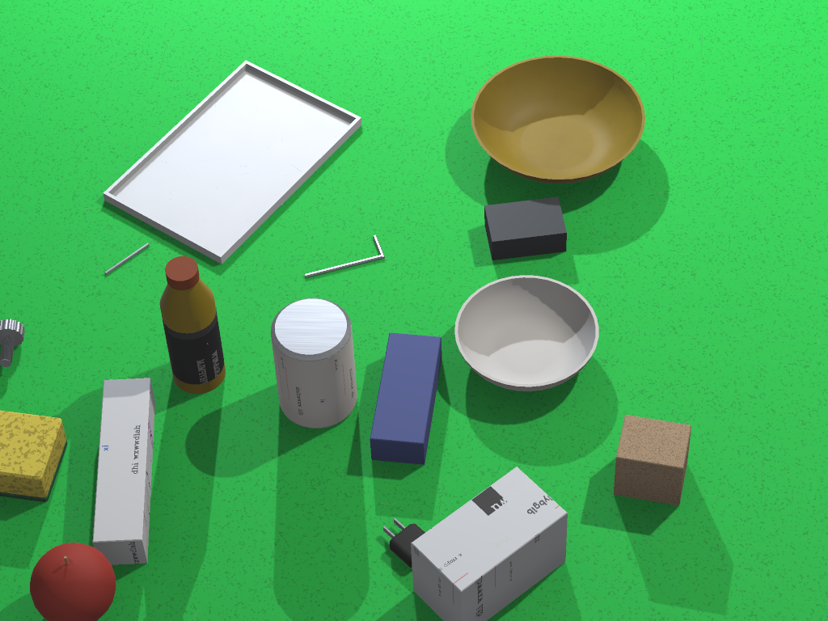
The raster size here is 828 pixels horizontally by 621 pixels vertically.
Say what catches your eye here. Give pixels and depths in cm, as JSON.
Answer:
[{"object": "bottle", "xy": [192, 328], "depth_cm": 202.5}]

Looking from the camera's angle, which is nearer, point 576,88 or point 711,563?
point 711,563

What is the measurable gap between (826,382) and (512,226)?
13.58 inches

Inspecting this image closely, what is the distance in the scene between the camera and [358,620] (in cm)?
193.4

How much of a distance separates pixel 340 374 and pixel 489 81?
434 millimetres

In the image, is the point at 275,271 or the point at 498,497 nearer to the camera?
the point at 498,497

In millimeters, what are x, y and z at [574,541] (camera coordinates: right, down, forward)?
(144, 208, 1980)

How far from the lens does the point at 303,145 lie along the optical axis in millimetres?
2302

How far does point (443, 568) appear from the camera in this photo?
1.875 metres

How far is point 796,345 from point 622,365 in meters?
0.169

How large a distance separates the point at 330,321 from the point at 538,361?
22.2 cm

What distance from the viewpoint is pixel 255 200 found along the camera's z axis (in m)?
2.254

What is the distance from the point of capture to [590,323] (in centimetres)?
210.4

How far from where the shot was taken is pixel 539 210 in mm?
2199

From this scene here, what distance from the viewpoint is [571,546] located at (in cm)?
197.7

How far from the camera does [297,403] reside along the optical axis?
2.042 metres

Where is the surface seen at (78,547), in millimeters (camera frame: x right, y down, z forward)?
(-292, 206, 1915)
